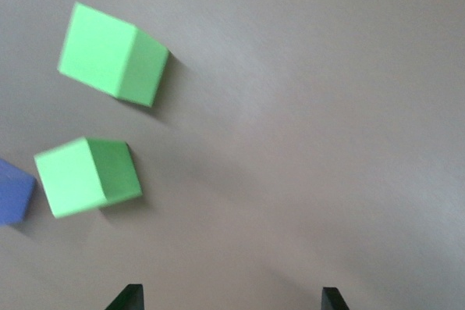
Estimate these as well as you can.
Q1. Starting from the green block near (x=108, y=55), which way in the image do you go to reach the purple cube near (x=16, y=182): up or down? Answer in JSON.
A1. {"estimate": "down"}

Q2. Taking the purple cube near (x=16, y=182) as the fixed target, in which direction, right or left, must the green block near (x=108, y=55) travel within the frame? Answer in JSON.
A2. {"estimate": "left"}

